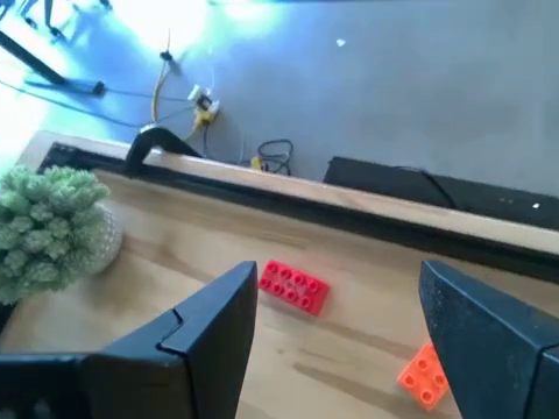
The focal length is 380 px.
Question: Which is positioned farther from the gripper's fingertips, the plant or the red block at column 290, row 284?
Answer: the plant

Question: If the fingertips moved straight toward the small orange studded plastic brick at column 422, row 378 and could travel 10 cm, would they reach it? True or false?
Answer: false

